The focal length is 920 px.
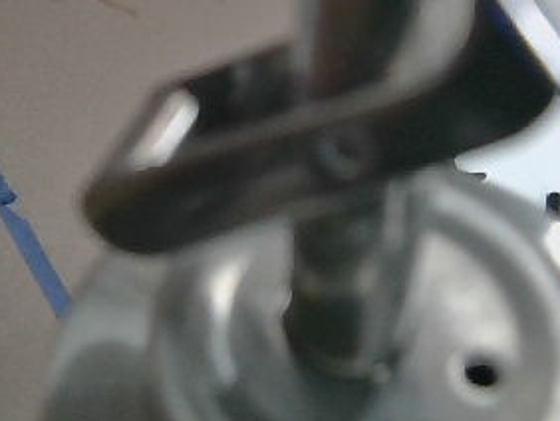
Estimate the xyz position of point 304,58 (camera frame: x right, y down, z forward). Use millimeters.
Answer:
(3, -19, 117)

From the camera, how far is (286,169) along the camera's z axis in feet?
0.384

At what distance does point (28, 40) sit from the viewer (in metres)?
0.361

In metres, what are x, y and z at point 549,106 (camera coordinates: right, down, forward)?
(0.031, -0.012, 0.108)

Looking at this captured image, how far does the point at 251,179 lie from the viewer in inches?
4.67

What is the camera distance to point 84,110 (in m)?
0.382

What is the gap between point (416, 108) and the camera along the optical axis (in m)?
0.110

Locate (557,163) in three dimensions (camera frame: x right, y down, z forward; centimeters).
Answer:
(38.3, -6.6, 129.5)

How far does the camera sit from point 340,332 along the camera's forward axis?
13.5 cm

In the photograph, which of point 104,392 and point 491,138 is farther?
point 104,392

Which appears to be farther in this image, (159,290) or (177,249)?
(159,290)

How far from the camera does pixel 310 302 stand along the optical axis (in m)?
0.134

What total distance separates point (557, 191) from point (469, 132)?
1.201 meters

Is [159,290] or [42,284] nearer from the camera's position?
[159,290]

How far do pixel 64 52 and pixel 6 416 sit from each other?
0.148m

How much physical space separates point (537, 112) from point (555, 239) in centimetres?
5.4

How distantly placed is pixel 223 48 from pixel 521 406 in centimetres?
36.4

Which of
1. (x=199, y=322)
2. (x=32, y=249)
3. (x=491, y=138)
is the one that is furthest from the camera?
(x=32, y=249)

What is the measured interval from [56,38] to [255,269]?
0.845ft

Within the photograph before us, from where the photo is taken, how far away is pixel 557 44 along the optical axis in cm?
10.3

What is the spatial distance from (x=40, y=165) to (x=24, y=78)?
3.5 cm

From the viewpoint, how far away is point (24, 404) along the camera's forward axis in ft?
1.084

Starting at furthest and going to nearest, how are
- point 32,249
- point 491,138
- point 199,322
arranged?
point 32,249 → point 199,322 → point 491,138
